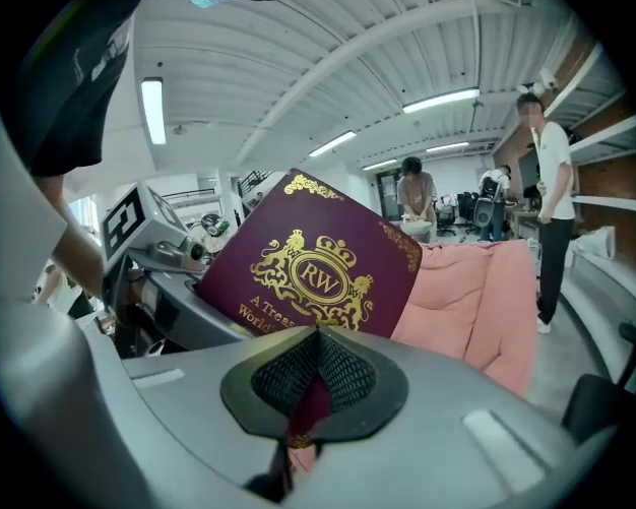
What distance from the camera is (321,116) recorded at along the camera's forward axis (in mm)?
2355

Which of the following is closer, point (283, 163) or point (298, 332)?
point (298, 332)

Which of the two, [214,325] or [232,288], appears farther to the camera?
[232,288]

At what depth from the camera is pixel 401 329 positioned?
0.497 meters

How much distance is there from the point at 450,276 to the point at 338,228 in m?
0.508

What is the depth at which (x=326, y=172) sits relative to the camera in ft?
16.267

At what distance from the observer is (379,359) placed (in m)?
0.063

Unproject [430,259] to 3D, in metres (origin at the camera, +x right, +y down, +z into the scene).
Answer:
(0.392, 0.019, 0.465)

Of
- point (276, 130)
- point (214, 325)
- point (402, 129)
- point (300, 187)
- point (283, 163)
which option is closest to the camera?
point (214, 325)

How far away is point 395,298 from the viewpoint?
11.9 centimetres

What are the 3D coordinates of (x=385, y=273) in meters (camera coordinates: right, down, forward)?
(0.057, 0.016, 0.122)

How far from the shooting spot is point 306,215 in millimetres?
125

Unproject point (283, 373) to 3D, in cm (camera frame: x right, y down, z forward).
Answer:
(-1.9, 6.5, 7.1)

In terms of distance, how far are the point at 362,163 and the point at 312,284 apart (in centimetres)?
591.6

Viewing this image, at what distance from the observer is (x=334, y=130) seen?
2.979 metres

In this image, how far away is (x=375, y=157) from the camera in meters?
4.626

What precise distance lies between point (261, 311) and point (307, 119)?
3504 millimetres

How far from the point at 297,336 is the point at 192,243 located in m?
0.136

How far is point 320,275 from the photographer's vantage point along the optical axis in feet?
0.377

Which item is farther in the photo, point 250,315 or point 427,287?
point 427,287

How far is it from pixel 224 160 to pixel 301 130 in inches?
81.78

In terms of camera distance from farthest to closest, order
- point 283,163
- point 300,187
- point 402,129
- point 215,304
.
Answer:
point 283,163
point 402,129
point 300,187
point 215,304

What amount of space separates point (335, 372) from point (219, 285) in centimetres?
10.2
